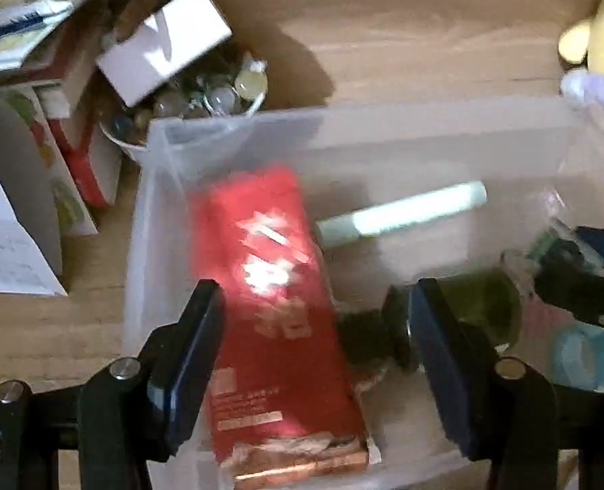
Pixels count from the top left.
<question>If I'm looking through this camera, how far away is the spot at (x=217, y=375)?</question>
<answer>161 mm</answer>
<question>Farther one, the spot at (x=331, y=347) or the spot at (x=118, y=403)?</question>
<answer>The spot at (x=331, y=347)</answer>
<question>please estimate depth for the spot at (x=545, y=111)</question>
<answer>202 mm</answer>
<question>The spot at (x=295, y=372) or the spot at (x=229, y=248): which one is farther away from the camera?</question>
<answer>The spot at (x=229, y=248)</answer>
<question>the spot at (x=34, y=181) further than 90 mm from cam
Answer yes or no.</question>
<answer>Yes</answer>
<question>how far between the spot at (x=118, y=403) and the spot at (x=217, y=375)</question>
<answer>95 mm</answer>
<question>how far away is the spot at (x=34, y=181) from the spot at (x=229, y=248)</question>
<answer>111 mm</answer>
